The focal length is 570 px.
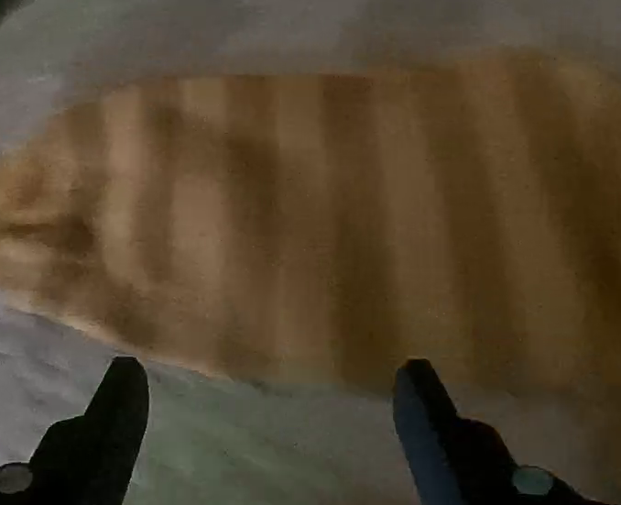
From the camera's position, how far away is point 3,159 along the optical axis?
0.274m

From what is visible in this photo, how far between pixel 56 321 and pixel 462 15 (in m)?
0.237

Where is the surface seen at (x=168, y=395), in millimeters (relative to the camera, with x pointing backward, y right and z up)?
(-195, -51, -52)

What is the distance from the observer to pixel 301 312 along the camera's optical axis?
195mm

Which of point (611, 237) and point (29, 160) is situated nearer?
point (611, 237)

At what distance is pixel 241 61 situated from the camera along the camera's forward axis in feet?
0.882

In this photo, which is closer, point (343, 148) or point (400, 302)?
point (400, 302)

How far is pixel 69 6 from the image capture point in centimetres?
32.6

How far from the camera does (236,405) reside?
7.41 inches

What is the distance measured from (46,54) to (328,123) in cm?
20.2

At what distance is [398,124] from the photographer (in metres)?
0.221

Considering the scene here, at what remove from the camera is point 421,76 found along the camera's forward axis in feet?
0.758

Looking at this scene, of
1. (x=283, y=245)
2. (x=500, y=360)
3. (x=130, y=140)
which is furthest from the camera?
(x=130, y=140)

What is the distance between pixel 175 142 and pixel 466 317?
0.454 feet

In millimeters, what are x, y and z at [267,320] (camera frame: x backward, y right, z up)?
(-197, -15, -24)

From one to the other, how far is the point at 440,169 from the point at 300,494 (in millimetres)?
127

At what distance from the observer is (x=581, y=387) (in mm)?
163

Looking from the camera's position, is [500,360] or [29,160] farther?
[29,160]

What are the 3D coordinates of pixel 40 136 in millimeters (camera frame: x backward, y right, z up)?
(-272, -144, 61)

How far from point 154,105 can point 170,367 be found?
11.9 cm

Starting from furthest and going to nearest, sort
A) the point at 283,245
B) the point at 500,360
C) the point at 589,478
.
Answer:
the point at 283,245 > the point at 500,360 > the point at 589,478

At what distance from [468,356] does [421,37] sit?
0.515ft

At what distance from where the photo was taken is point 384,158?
216 mm
